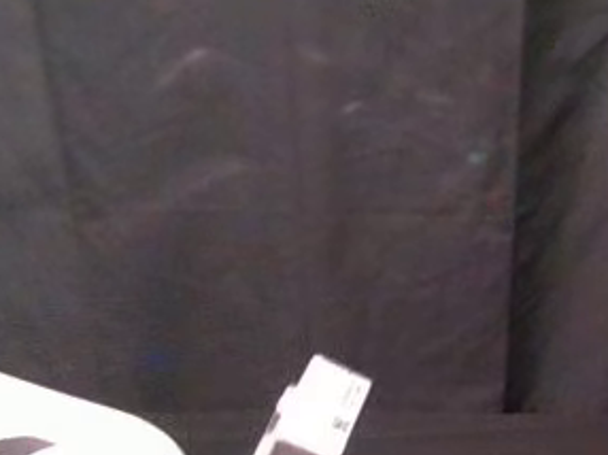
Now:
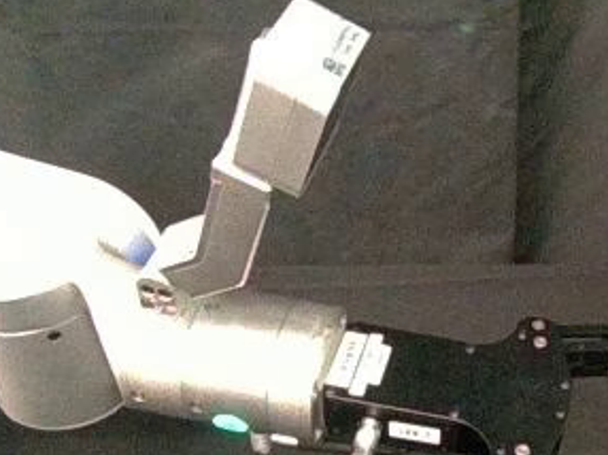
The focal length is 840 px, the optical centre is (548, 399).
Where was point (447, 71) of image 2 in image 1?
[448, 248]
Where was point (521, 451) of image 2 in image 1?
out of view
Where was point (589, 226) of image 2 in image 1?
[575, 379]
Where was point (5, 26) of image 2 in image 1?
[55, 204]
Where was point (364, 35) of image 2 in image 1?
[367, 383]
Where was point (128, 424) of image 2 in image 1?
out of view
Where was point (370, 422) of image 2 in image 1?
out of view
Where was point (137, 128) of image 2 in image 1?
[165, 290]
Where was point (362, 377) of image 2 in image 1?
out of view
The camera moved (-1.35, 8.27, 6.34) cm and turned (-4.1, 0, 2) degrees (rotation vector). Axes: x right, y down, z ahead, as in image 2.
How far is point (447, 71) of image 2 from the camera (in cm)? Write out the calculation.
In image 1: (448, 248)
Lens distortion: small
With the camera's turn undone = (448, 248) rotated by (4.1, 0, -2) degrees = (440, 189)
Disparity in y = 189 - 71 = 118 px
Pixels from centre = 189 - 399 = -210 px
Depth = (focal length * move down - pixels from centre * move ahead) / disparity = (840 * 8.27 - (-210) * 6.34) / 118 = (6946.8 - (-1331.4)) / 118 = 8278.2 / 118 = 70.2 cm
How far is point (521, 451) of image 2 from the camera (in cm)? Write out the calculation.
In image 1: out of view, so can't triangulate
Depth: about 32.4 cm
